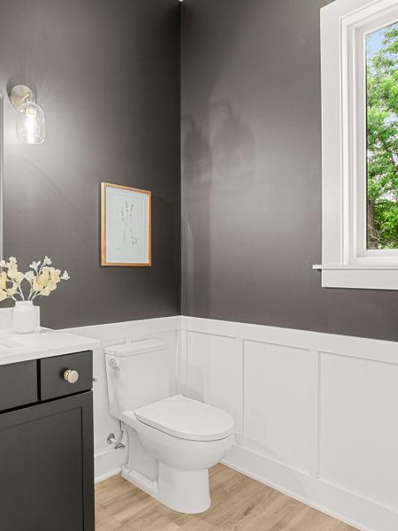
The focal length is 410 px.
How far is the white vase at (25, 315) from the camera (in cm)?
176.2
